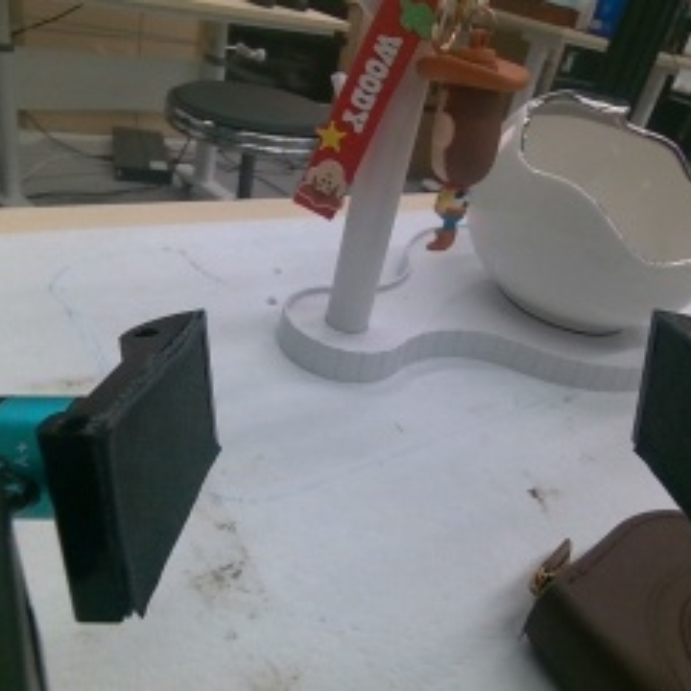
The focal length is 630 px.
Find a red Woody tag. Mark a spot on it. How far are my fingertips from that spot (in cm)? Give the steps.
Where the fingertips would meet: pixel (425, 387), depth ≈ 11.4 cm
Red Woody tag: pixel (344, 128), depth ≈ 21.2 cm
Ahead = object depth - fingertip depth = 21.2 - 11.4 = 9.8 cm
Right of the fingertips ≈ -1.9 cm
Down from the fingertips ≈ -8.1 cm
Total distance = sqrt(ahead^2 + right^2 + down^2) = sqrt(9.8^2 + (-1.9)^2 + (-8.1)^2) = 12.9 cm
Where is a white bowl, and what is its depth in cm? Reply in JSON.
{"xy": [597, 223], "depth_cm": 27.4}
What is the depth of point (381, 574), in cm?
19.1
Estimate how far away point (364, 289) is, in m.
0.273
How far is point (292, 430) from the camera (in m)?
0.237
